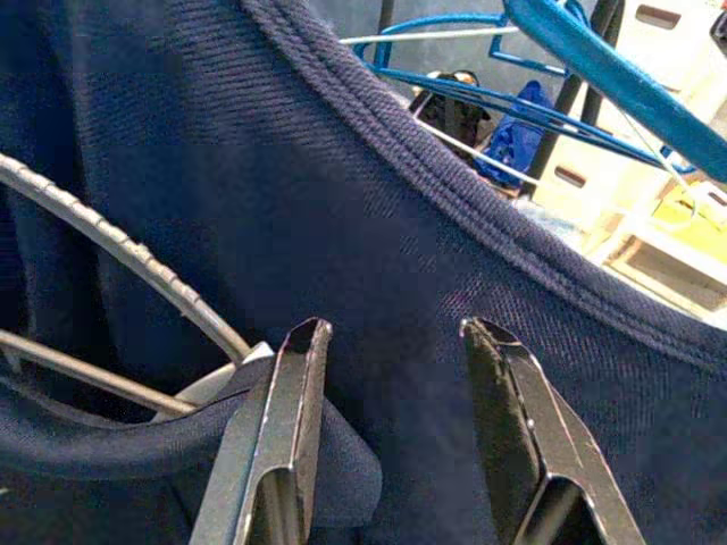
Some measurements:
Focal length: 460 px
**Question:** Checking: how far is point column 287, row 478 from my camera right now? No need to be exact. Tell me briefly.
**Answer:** It's 0.07m away.

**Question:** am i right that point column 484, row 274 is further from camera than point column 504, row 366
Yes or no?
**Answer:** yes

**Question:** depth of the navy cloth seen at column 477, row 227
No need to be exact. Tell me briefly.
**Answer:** 0.11m, roughly.

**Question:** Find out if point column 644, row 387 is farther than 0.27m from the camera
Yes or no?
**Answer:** no

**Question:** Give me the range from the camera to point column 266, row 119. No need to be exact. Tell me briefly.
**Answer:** Approximately 0.10m.

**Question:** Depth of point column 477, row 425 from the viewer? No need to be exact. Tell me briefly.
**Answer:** That's 0.09m.

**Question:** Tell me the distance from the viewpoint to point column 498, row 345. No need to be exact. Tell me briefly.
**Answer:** Approximately 0.09m.

